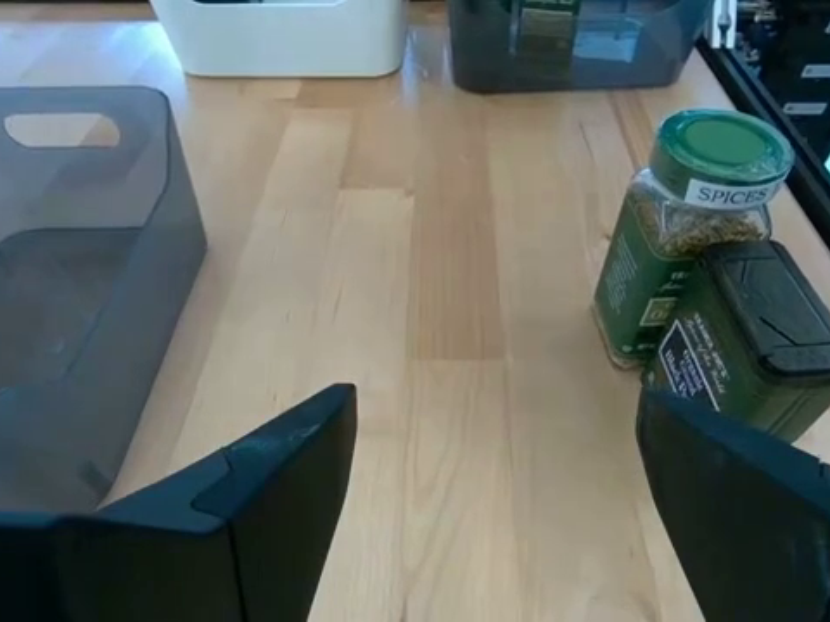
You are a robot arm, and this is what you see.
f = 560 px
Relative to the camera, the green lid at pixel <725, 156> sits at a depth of 18.8 centimetres.
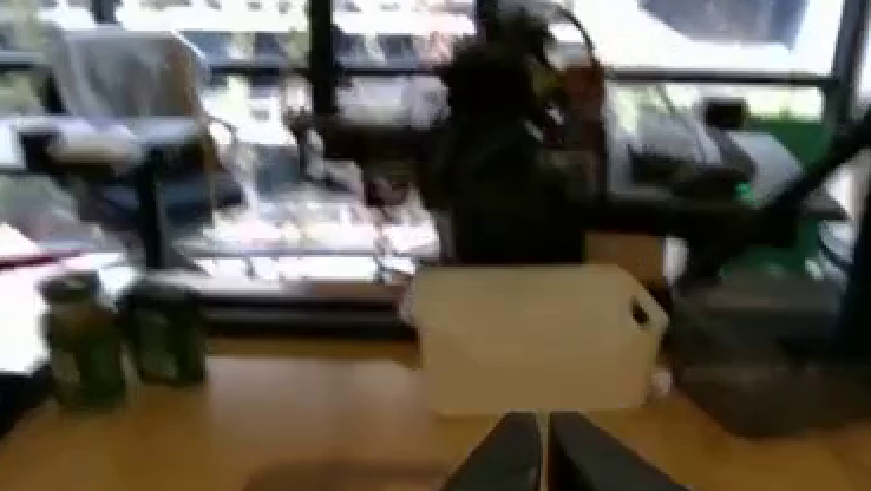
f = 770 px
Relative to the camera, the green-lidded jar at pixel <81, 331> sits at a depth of 58.0 centimetres.
